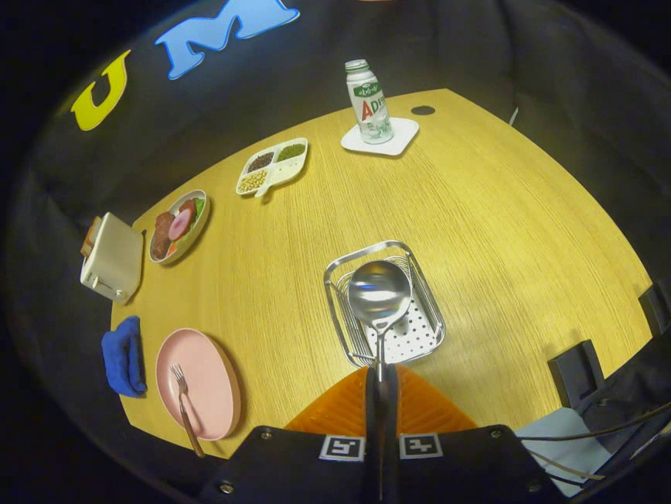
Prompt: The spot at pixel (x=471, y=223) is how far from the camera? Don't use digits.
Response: twenty-nine centimetres

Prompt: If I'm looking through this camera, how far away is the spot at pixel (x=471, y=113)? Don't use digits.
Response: forty-one centimetres

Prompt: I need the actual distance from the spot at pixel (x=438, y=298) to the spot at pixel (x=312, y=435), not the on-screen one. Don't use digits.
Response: twenty-three centimetres

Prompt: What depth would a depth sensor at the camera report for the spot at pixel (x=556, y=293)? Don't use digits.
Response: twenty centimetres

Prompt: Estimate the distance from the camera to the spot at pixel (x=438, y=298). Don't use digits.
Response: twenty-five centimetres

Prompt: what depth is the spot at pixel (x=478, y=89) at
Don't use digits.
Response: forty-four centimetres

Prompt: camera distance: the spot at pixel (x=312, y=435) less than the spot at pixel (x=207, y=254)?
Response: yes

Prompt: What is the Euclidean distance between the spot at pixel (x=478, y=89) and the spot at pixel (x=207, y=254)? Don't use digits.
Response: seventy-nine centimetres

